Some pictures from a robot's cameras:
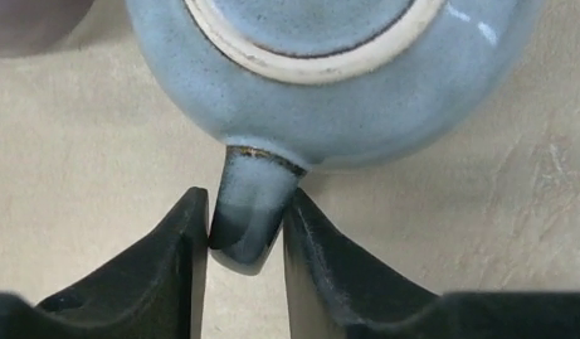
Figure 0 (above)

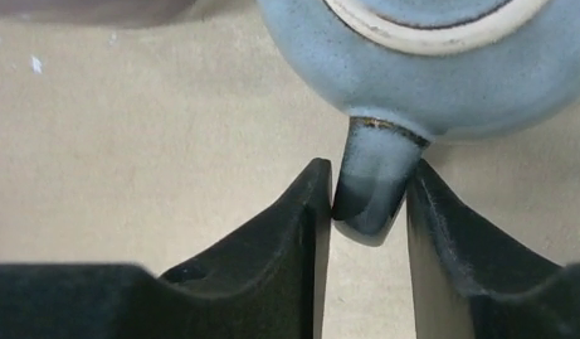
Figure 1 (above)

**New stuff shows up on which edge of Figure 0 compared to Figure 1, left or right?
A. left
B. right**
B

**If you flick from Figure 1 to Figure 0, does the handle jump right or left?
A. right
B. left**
B

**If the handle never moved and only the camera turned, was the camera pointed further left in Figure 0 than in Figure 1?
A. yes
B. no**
B

